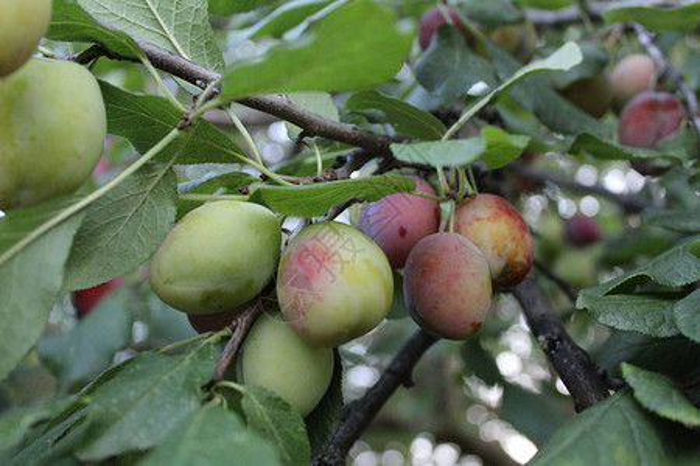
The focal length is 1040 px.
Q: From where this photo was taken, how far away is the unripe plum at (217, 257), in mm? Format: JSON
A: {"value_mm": 334}
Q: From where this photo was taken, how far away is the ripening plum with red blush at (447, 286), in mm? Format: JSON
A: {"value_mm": 361}
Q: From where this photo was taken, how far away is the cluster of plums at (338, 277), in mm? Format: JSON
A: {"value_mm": 331}
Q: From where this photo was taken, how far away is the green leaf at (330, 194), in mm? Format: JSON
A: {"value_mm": 342}
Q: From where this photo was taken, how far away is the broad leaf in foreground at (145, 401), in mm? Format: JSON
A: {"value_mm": 311}
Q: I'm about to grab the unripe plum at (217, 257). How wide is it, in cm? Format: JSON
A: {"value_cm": 3.4}
